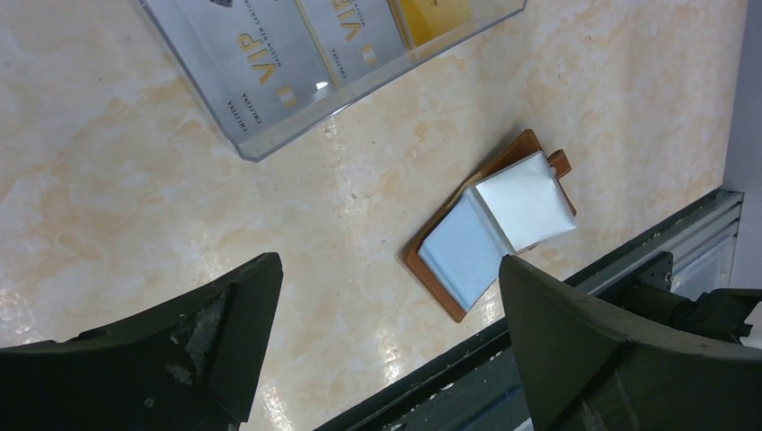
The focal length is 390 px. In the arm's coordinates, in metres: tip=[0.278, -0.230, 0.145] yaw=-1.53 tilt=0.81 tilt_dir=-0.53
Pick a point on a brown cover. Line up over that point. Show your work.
Brown cover: pixel (525, 145)
Going straight down, the gripper lands at: (290, 208)
Offset right in the picture: about 0.206 m
Offset up in the picture: about 0.038 m
Picture right, in the arm's axes = (cos(yaw), sin(yaw)) = (cos(-1.53), sin(-1.53)) = (0.041, -0.999)
Picture up, in the arm's axes = (-sin(yaw), cos(yaw)) = (0.999, 0.041)
Move = offset right * picture right + offset up * picture up = 0.206 * (0.041, -0.999) + 0.038 * (0.999, 0.041) = (0.046, -0.204) m
Goal = tip + move = (0.278, -0.230) + (0.046, -0.204) = (0.324, -0.434) m
Distance to move = sqrt(0.046^2 + (-0.204)^2) = 0.209 m
Lined up before the move (within 0.02 m)? 0.209 >= 0.02, so no
